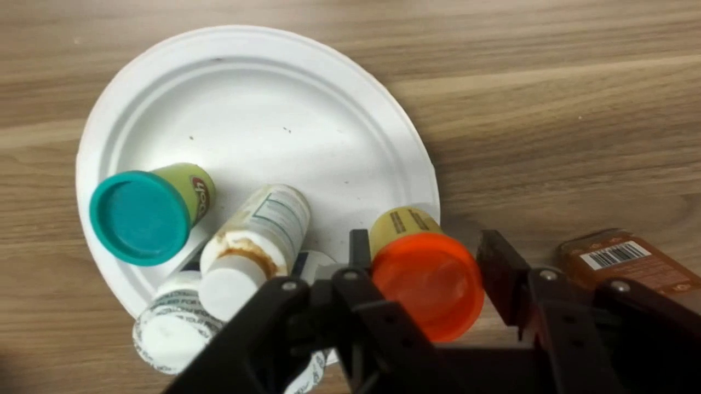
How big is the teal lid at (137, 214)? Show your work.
Actual span: about 5.0 cm
Edges: (110, 177), (169, 258)
Apparent span = sqrt((169 - 110)^2 + (258 - 177)^2) = 100 px
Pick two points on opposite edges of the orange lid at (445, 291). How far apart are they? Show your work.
Actual span: about 4.6 cm
Edges: (393, 241), (475, 320)
Apparent span = sqrt((475 - 393)^2 + (320 - 241)^2) = 114 px
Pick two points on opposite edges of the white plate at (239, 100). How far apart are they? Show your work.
Actual span: about 20.1 cm
Edges: (77, 196), (403, 111)
Apparent span = sqrt((403 - 77)^2 + (196 - 111)^2) = 337 px
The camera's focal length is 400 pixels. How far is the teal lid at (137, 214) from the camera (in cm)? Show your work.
Distance from the camera = focal length * actual span / apparent span = 400 * 5.0 / 100 = 20.0 cm
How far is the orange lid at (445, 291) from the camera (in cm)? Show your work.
Distance from the camera = focal length * actual span / apparent span = 400 * 4.6 / 114 = 16.1 cm
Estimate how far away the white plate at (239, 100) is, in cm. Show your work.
Distance from the camera = focal length * actual span / apparent span = 400 * 20.1 / 337 = 23.9 cm
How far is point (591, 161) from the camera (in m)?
0.238
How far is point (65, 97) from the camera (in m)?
0.243
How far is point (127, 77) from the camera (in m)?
0.218
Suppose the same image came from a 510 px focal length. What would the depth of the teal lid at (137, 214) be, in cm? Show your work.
Distance from the camera = focal length * actual span / apparent span = 510 * 5.0 / 100 = 25.5 cm
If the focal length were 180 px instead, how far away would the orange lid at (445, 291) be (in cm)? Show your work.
Distance from the camera = focal length * actual span / apparent span = 180 * 4.6 / 114 = 7.3 cm
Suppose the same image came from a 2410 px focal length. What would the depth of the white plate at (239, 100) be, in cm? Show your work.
Distance from the camera = focal length * actual span / apparent span = 2410 * 20.1 / 337 = 143.7 cm
